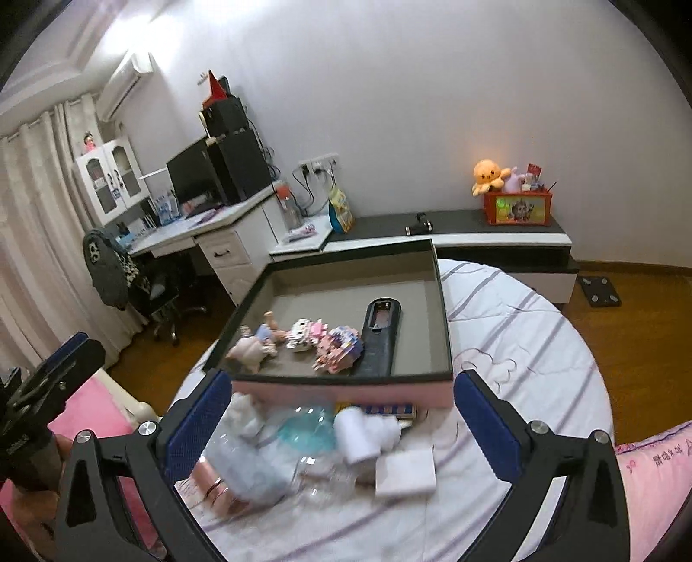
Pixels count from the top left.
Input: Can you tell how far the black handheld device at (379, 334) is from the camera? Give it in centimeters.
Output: 30.8
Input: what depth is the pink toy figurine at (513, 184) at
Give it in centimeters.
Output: 91.9
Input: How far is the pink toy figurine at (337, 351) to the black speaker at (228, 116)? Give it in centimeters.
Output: 138.1
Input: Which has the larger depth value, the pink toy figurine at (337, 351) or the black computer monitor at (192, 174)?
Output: black computer monitor
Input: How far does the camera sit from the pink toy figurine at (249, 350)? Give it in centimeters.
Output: 31.9
